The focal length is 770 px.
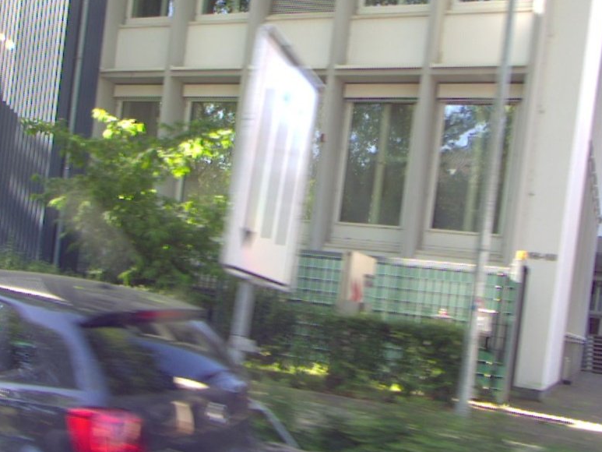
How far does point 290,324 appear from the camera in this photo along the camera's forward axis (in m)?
10.8

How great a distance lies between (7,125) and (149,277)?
6.92 meters

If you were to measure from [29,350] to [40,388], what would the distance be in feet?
0.55

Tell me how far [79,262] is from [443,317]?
8.42 metres

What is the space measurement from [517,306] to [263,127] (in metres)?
8.30

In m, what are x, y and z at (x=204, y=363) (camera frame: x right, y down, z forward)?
(-0.49, 0.67, 3.81)

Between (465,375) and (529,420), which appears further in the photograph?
(529,420)

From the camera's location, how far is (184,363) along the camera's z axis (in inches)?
143

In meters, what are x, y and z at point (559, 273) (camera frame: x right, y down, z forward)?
(4.58, 0.84, 13.91)

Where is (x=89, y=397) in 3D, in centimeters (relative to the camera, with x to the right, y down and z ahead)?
(-87, 68, 306)

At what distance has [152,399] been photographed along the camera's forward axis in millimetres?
3205

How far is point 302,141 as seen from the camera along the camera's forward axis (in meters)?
6.09

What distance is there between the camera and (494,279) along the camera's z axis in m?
13.9

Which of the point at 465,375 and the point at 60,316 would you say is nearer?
the point at 60,316

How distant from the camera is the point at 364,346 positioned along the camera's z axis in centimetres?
1018

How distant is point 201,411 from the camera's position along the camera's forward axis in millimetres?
3461

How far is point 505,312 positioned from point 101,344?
10.2 metres

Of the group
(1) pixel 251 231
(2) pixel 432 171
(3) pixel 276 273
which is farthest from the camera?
(2) pixel 432 171

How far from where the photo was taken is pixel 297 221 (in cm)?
613

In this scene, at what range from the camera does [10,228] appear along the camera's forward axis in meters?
16.2

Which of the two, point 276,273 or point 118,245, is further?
point 118,245

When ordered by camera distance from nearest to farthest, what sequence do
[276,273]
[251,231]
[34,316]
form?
[34,316], [251,231], [276,273]

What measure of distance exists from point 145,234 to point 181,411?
29.7 feet
